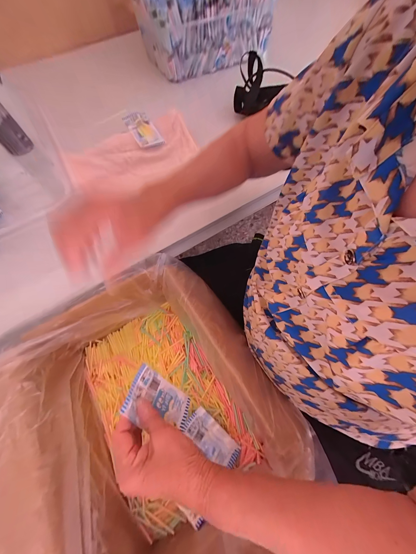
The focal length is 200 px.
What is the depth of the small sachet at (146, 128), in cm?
50.2
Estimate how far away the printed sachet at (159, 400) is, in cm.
27.9
